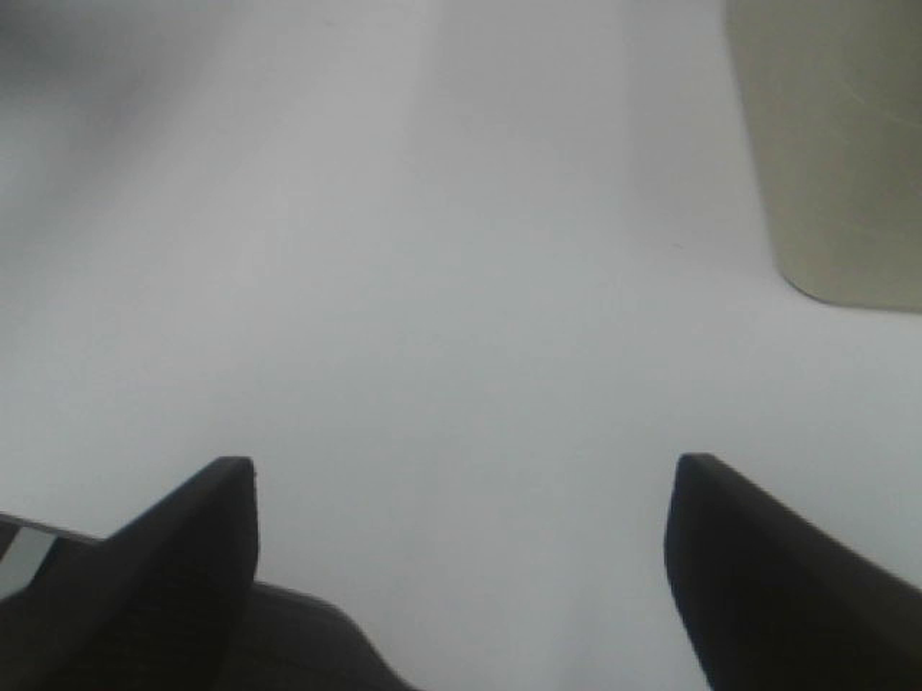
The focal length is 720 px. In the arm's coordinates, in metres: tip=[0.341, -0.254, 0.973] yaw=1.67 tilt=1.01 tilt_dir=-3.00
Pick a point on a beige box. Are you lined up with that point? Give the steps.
Beige box: pixel (829, 144)
Going straight down, the gripper lands: below the image
Offset right in the image ≈ 0.173 m
Offset up in the image ≈ 0.227 m
Image right, in the arm's axes = (cos(yaw), sin(yaw)) = (cos(1.67), sin(1.67)) = (-0.099, 0.995)
Image up, in the arm's axes = (-sin(yaw), cos(yaw)) = (-0.995, -0.099)
Move = offset right · image right + offset up · image up = 0.173 · (-0.099, 0.995) + 0.227 · (-0.995, -0.099) = (-0.243, 0.150) m
Goal = tip + move = (0.341, -0.254) + (-0.243, 0.150) = (0.098, -0.104) m
Length of the move = √((-0.243)² + 0.150²) = 0.286 m
Lined up (within 0.02 m)? 0.286 ≥ 0.02, so no
